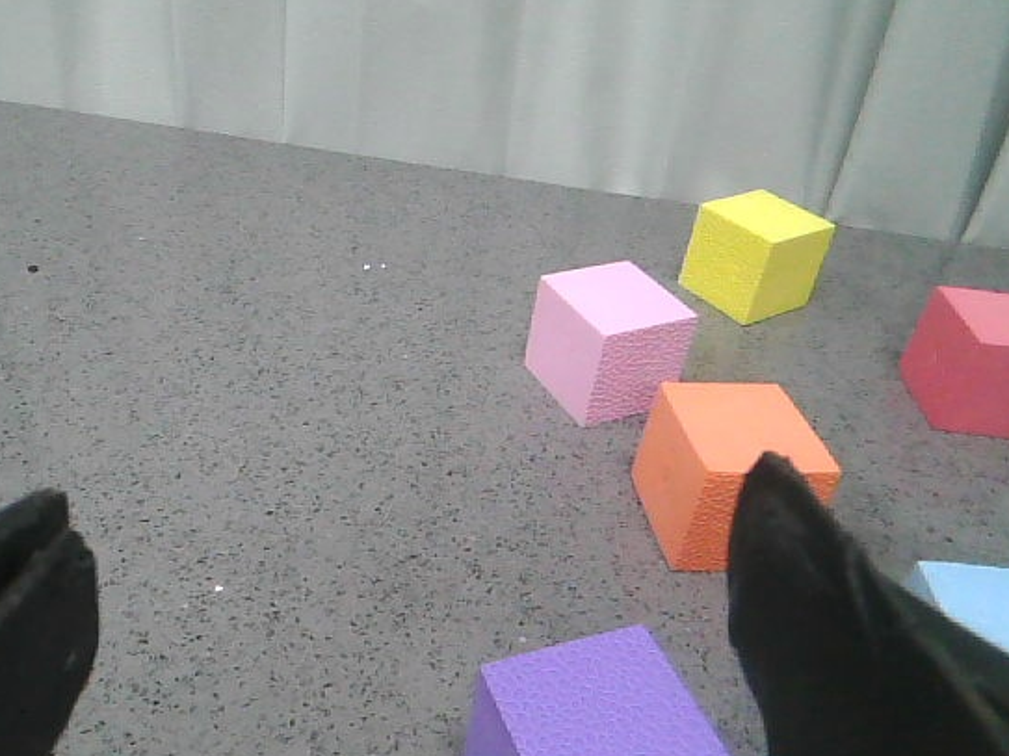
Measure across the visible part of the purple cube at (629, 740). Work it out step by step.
Actual size ~ 8.0 cm
Edges: (465, 740), (721, 740)
Size in pixels = 721 - 465 = 256 px
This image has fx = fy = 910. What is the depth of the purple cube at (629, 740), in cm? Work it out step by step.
Depth = focal length * actual size / size in pixels = 910 * 8.0 / 256 = 28.4 cm
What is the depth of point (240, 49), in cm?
71.6
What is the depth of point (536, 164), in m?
0.740
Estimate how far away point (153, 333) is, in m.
0.515
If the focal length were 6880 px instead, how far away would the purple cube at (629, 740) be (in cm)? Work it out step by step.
Depth = focal length * actual size / size in pixels = 6880 * 8.0 / 256 = 215.0 cm
